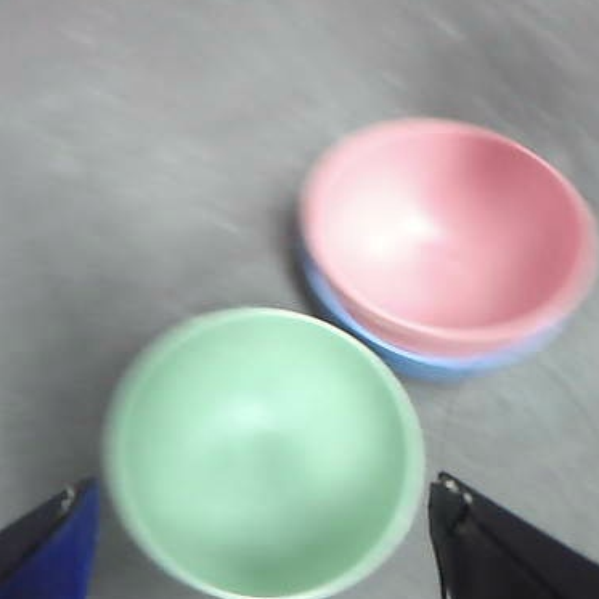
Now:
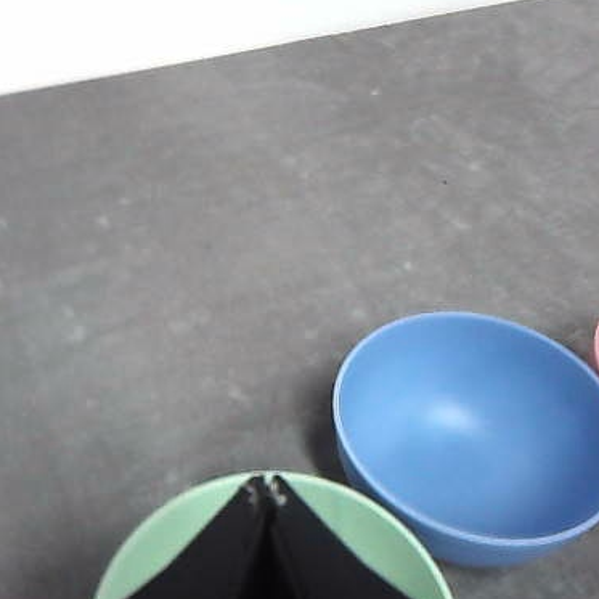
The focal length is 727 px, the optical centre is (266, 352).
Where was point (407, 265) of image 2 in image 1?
[397, 86]
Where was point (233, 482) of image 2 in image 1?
[224, 319]
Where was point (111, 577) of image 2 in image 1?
[124, 402]
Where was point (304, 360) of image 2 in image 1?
[292, 191]
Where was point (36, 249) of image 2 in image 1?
[25, 79]
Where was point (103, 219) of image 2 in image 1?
[89, 42]
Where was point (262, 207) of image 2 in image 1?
[251, 23]
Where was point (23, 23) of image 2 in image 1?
out of view
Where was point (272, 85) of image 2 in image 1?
out of view
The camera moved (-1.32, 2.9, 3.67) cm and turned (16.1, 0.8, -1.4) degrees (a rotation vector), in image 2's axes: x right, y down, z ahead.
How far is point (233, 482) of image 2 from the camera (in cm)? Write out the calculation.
Match in image 1: (224, 319)
Lens distortion: small
Corrected for the turn = (224, 319) rotated by (-16.1, -0.8, 1.4) degrees = (211, 525)
Disparity in y = 525 − 482 = 43 px
Pixels from centre = 525 − 352 = 173 px
Depth = (focal length × move down − pixels from centre × move ahead) ÷ disparity = (727 × 2.9 − 173 × 3.67) ÷ 43 = (2108.3 − 634.91) ÷ 43 = 1473.39 ÷ 43 = 34.3 cm
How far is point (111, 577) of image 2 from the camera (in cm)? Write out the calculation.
Match in image 1: (124, 402)
Lens distortion: small
Corrected for the turn = (124, 402) rotated by (-16.1, -0.8, 1.4) degrees = (100, 614)
Disparity in y = 614 − 577 = 37 px
Pixels from centre = 614 − 352 = 262 px
Depth = (focal length × move down − pixels from centre × move ahead) ÷ disparity = (727 × 2.9 − 262 × 3.67) ÷ 37 = (2108.3 − 961.54) ÷ 37 = 1146.76 ÷ 37 = 31.0 cm
